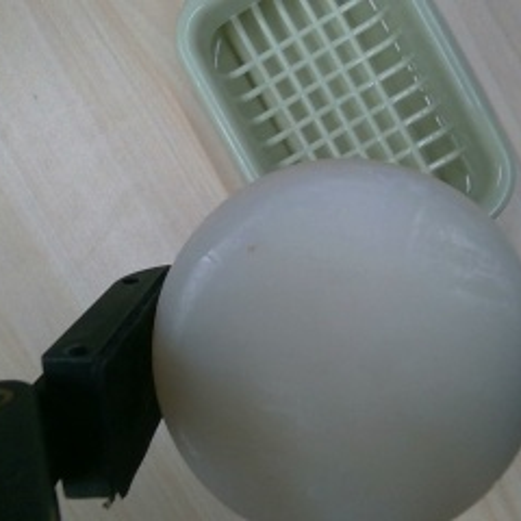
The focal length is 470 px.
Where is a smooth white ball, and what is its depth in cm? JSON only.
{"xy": [350, 344], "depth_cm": 7.1}
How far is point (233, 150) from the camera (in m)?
0.164
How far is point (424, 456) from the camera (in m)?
0.074
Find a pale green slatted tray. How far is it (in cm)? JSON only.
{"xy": [348, 87], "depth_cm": 18.3}
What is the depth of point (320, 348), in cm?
7.2
